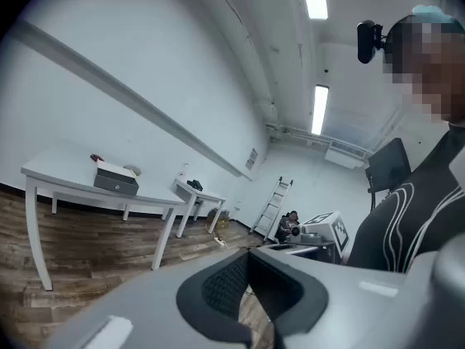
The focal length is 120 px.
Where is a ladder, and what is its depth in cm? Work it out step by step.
Pixel: (281, 189)
Edges: (259, 232), (284, 182)
Span in the image = √((284 − 259)² + (232 − 182)²) = 56 px
Physical span ≈ 163.2 cm
Distance from the camera = focal length × physical span ÷ span in the image = 120 × 163.2 ÷ 56 = 349.7 cm
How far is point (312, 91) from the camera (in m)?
1.884
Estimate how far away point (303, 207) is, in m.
3.261
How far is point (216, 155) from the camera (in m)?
2.288
